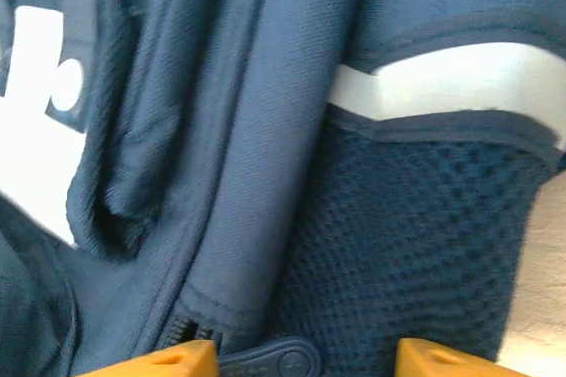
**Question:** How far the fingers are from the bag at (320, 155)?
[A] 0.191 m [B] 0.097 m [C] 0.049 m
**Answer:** [C]

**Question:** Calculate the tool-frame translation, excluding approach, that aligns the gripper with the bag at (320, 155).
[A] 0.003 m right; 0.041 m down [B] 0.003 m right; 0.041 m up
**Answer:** [B]

